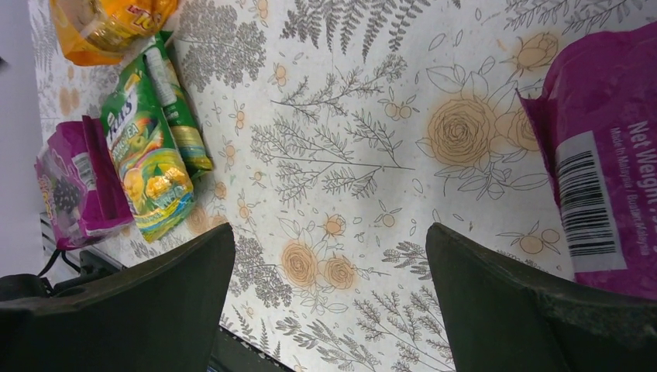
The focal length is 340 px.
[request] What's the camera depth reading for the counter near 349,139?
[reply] Looks like 24.9 centimetres.
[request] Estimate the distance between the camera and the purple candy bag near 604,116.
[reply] It's roughly 11.3 centimetres from the lens.
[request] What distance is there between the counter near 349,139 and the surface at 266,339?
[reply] 21.7 centimetres or so.
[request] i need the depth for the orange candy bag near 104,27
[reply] The orange candy bag near 104,27 sits about 32.8 centimetres away.
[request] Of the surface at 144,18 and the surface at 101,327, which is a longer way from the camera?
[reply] The surface at 144,18 is further.
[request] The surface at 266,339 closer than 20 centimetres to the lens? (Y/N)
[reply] N
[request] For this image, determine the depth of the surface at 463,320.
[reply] It's 10.8 centimetres away.
